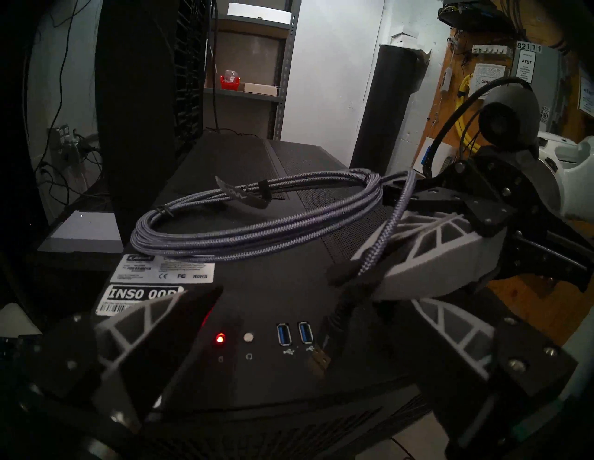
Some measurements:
Query: What is the true 3D distance from the metal plug at column 320, row 356 to the surface at column 104, row 145 (centimetres)? Just the number.
Result: 46.6
Query: The surface at column 420, row 163 is how far from the camera (centimetres)? Just the number.
Result: 126.2
Query: depth from camera for the metal plug at column 320, row 356
(in centimetres) Just the number.
Result: 12.1
Query: Which of the surface at column 163, row 48 and the surface at column 269, row 365 is at the front, depth-wise?
Result: surface at column 269, row 365
Query: Let me know the depth of the surface at column 316, row 356. (in centimetres) Just the number.
Result: 12.1
Query: The surface at column 104, row 145 or the surface at column 329, row 135: which one is nearer the camera?
Result: surface at column 104, row 145
